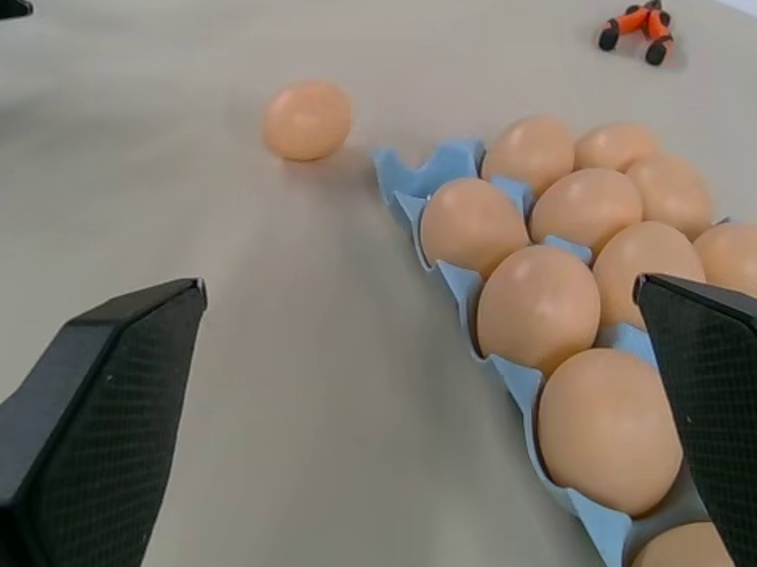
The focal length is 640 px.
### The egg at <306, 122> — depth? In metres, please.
0.315 metres

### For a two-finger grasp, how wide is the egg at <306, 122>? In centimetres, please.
4.4 centimetres

